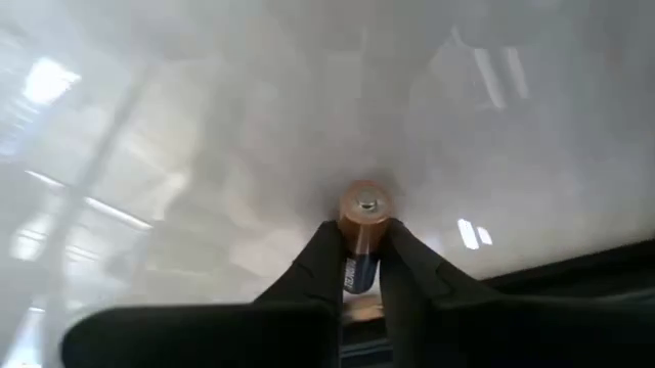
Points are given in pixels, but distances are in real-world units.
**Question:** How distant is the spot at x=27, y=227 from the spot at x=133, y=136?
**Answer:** about 7.2 cm

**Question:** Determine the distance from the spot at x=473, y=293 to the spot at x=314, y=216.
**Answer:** about 6.1 cm

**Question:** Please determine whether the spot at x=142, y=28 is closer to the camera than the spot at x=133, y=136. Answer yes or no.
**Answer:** yes

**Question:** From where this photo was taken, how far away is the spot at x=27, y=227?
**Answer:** about 12.1 cm

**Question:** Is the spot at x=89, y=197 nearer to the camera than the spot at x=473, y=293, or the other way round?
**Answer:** the spot at x=473, y=293

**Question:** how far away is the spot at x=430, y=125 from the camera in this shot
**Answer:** about 8.6 cm

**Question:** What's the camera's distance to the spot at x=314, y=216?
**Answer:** about 11.3 cm

